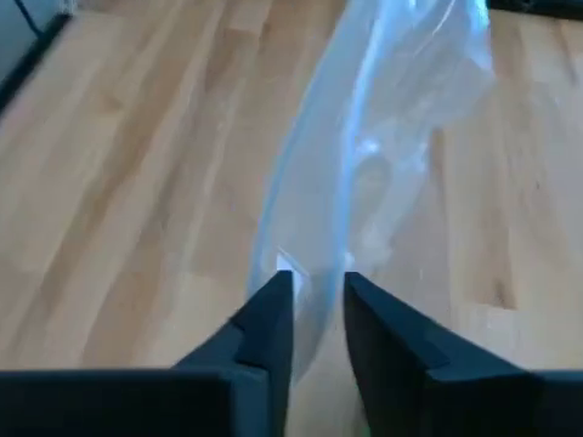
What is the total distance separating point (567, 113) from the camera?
1.140ft

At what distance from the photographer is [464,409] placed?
0.048 metres

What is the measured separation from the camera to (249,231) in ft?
0.896

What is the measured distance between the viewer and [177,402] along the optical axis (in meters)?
0.035

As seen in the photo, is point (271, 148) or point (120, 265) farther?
point (271, 148)

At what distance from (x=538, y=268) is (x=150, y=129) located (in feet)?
1.005

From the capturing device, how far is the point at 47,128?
0.310m

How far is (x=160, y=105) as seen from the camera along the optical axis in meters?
0.328

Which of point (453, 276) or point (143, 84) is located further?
point (143, 84)

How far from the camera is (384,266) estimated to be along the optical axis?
266 millimetres

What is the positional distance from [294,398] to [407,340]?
17.6cm

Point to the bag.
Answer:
[375,158]

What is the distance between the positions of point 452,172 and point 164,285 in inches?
9.01

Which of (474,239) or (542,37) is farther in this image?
(542,37)

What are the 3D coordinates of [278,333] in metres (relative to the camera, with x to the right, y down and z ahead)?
(-0.002, 0.021, 0.070)

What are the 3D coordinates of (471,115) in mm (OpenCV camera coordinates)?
(155, -88, 340)

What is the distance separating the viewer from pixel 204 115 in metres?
0.324

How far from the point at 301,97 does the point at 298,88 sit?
0.013m
